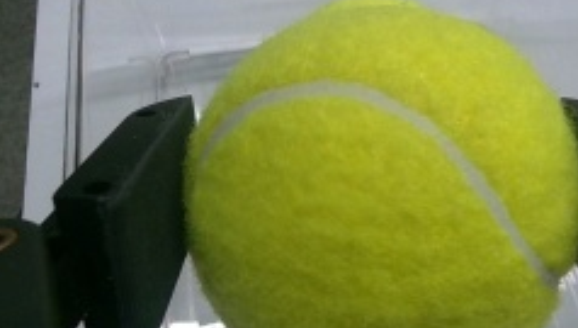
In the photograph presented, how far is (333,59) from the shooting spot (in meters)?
0.081

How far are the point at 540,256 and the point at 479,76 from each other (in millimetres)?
30

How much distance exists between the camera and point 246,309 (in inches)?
3.44

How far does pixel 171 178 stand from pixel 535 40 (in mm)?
202

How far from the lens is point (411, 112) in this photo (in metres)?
0.076

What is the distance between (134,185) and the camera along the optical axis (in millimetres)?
81

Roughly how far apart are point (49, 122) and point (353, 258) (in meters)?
0.181

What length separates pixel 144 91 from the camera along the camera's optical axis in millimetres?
227

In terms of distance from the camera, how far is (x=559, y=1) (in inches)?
8.08

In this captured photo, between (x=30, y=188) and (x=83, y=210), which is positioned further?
(x=30, y=188)

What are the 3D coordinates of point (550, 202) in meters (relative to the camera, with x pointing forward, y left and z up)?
(0.079, -0.041, -0.006)

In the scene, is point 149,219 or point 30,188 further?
point 30,188

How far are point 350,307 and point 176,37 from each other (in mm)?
185

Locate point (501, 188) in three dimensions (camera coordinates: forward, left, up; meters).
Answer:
(0.075, -0.032, -0.004)

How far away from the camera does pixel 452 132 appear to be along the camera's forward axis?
7.5 centimetres

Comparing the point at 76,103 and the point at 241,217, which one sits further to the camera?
the point at 76,103

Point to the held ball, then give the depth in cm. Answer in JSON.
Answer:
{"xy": [384, 200], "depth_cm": 7.5}

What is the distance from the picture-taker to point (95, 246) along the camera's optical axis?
0.078m
